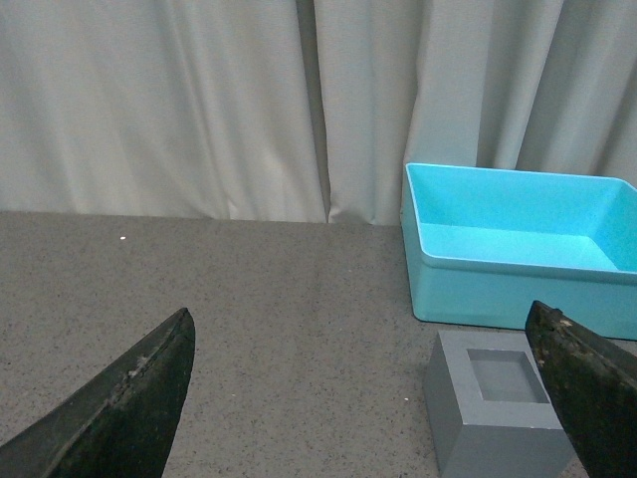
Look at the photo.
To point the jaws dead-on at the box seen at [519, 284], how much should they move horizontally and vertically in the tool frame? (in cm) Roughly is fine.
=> Right 20 cm, down 18 cm.
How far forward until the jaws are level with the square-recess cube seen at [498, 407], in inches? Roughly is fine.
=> 4 in.
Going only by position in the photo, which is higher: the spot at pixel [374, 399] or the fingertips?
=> The fingertips.
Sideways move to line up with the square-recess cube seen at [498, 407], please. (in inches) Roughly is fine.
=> Right 5 in.
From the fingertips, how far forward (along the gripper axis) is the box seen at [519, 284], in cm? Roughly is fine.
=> 26 cm.
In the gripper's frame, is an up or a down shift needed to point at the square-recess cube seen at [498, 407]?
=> Down.
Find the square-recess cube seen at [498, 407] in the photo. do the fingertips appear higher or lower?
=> Higher.
